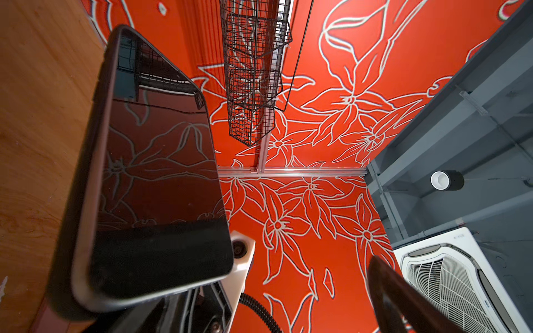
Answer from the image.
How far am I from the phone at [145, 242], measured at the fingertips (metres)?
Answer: 0.057
